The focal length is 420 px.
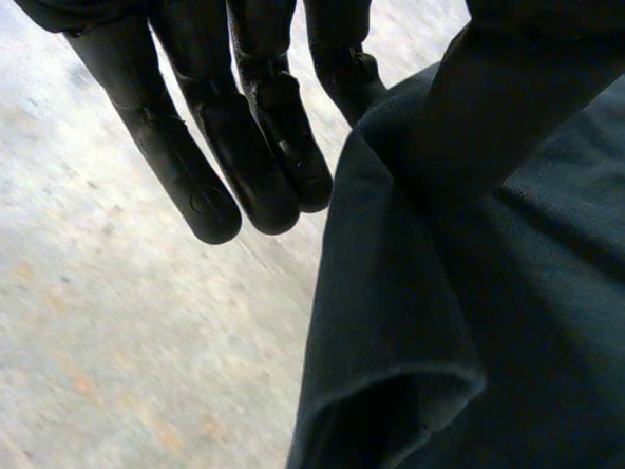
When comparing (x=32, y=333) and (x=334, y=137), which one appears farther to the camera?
(x=334, y=137)

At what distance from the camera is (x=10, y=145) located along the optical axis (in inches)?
26.49

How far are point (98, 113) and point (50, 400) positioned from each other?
1.532 feet

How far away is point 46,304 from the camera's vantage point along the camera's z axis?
2.120 feet

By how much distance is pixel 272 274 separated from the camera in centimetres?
74.0

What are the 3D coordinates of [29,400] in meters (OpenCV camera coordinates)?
(-0.421, 0.247, 0.617)

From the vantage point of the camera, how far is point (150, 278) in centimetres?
69.0

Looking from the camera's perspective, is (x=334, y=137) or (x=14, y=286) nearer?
(x=14, y=286)

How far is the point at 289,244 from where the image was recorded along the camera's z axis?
0.761m

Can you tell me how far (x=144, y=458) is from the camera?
630 millimetres

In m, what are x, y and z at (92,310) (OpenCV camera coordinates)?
(-0.349, 0.120, 0.660)

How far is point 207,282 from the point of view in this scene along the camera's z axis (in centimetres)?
71.0

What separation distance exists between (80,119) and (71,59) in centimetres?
11.2

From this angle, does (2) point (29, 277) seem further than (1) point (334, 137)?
No

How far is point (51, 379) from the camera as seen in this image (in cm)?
62.9

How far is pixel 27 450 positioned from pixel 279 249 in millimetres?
479

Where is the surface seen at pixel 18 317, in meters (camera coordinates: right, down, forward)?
(-0.448, 0.127, 0.634)

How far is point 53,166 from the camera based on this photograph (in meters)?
0.681

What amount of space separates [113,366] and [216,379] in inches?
6.36

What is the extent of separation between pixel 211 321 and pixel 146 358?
115 mm

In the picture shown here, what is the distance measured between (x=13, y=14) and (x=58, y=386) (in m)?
0.625
